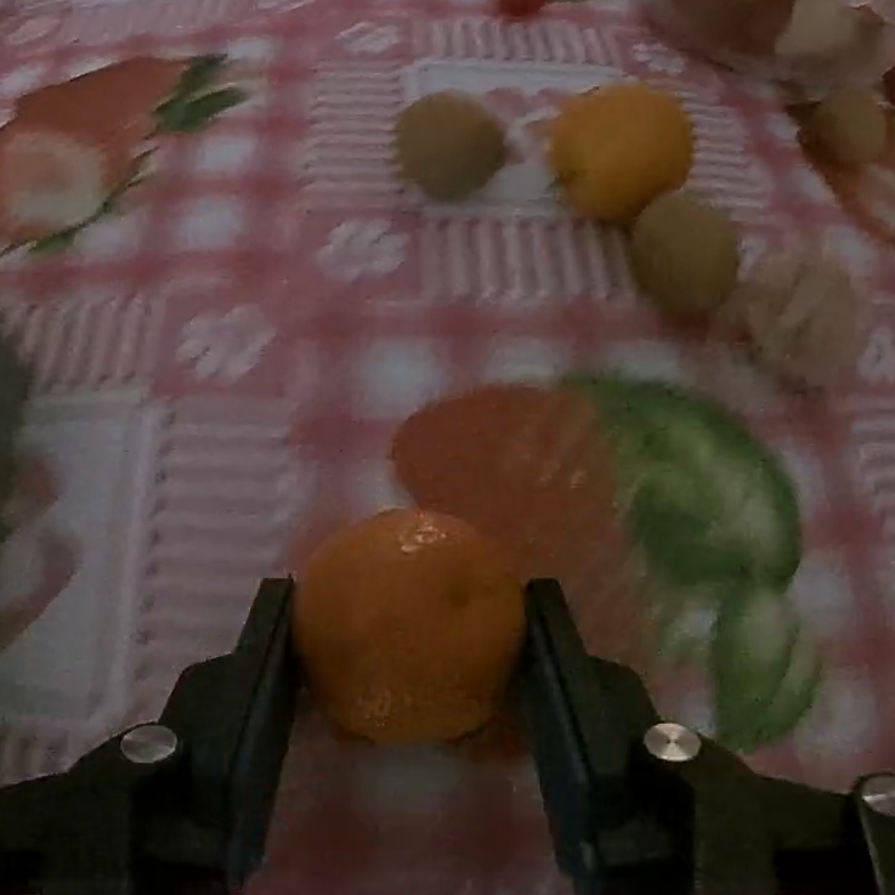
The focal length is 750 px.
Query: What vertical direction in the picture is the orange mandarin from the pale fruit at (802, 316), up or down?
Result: down
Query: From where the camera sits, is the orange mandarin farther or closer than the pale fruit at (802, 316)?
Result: closer
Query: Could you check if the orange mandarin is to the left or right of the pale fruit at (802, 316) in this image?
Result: left
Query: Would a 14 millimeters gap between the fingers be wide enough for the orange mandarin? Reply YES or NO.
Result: NO
